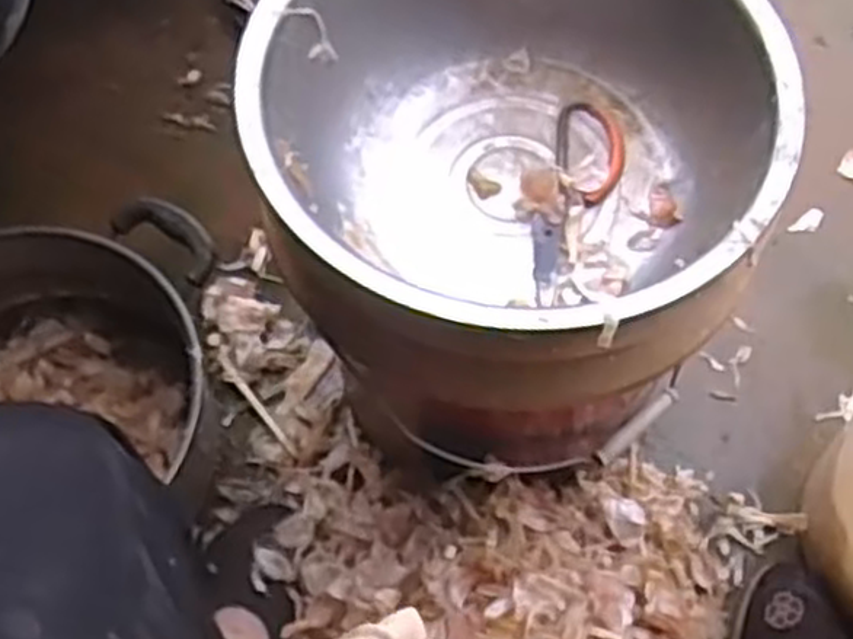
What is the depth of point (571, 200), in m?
0.663
